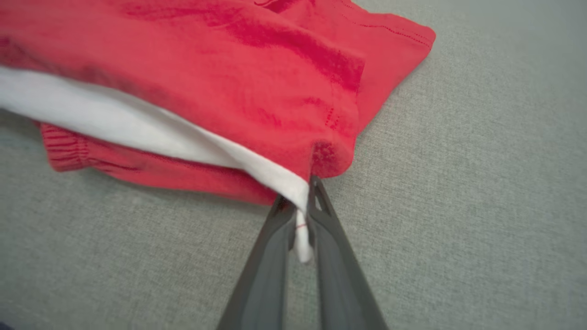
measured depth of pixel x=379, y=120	0.156 m
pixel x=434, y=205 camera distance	0.133 m
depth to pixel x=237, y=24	0.157 m
